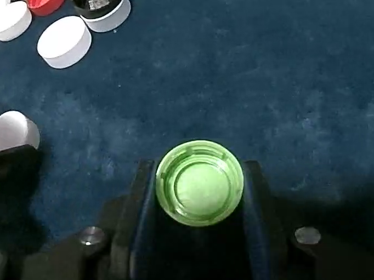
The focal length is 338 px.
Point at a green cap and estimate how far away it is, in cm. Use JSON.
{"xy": [199, 190], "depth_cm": 11.0}
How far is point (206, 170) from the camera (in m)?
0.112
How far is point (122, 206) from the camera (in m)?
0.094
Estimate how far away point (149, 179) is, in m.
0.107
